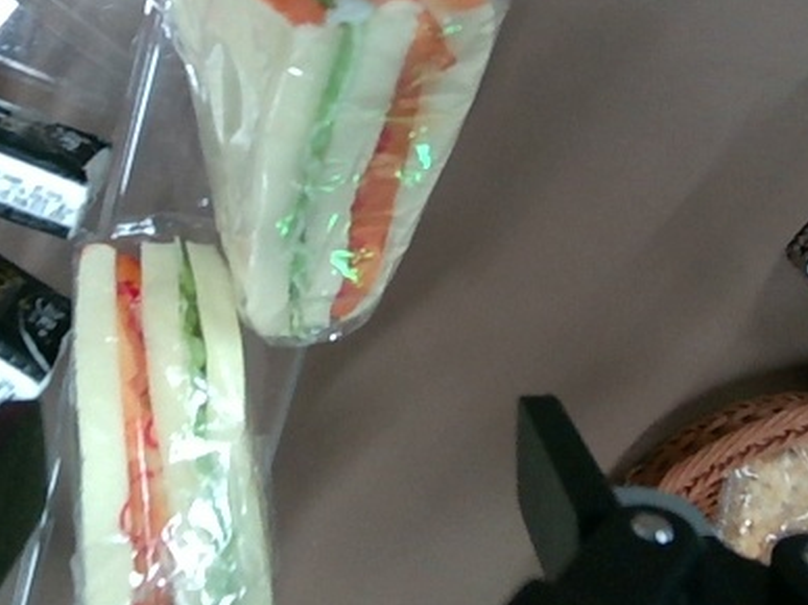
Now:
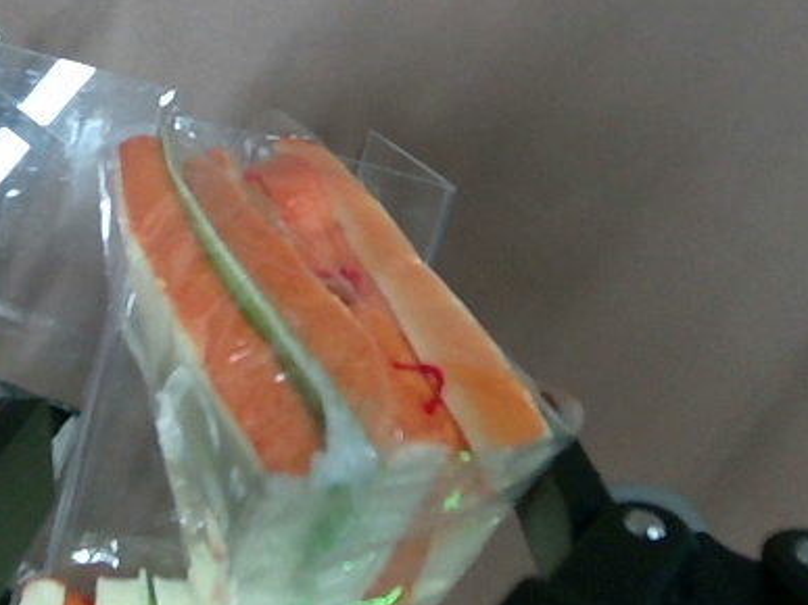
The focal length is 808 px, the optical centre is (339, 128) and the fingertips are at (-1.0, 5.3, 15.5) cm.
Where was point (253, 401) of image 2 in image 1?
out of view
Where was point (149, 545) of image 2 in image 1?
[181, 220]
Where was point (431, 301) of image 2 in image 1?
out of view
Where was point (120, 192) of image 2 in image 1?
out of view
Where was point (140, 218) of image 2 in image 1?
out of view
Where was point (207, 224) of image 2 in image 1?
out of view
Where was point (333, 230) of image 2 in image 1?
out of view
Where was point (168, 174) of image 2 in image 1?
out of view
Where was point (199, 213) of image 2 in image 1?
out of view
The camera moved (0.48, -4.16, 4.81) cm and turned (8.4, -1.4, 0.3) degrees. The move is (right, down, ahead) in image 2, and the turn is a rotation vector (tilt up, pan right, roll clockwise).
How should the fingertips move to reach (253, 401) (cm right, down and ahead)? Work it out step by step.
Same point in image 1: out of view, so can't triangulate
Depth: about 11.8 cm
Right of the camera = (x - centre x) * depth / focal length = (253 - 339) * 11.8 / 808 = -1.3 cm
Down from the camera = (y - centre y) * depth / focal length = (401 - 128) * 11.8 / 808 = 4.0 cm
Offset = (right, down, depth) - fingertips = (-1.3, 4.0, 11.8) - (-1.0, 5.3, 15.5) = (-0.3, -1.3, -3.7) cm
Would the fingertips close on that exact spot? maybe
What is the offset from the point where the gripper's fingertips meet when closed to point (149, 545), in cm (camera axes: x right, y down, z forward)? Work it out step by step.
Same point in image 1: (181, 220)
Lens distortion: small
Without the rotation = (181, 220) rotated by (-8.4, 1.4, -0.3) degrees = (198, 343)
Parallax in y = 343 - 545 = -202 px
Pixels from centre = 343 - 128 = 215 px
Depth = (focal length * move down - pixels from centre * move ahead) / parallax = (808 * (-4.16) - 215 * 4.81) / (-202) = (-3361.28 - 1034.15) / (-202) = -4395.43 / (-202) = 21.8 cm
Right of the camera: about -5.2 cm
Down from the camera: about 11.5 cm
Offset = (right, down, depth) - fingertips = (-5.2, 11.5, 21.8) - (-1.0, 5.3, 15.5) = (-4.2, 6.2, 6.3) cm
Would the fingertips close on that exact spot? no
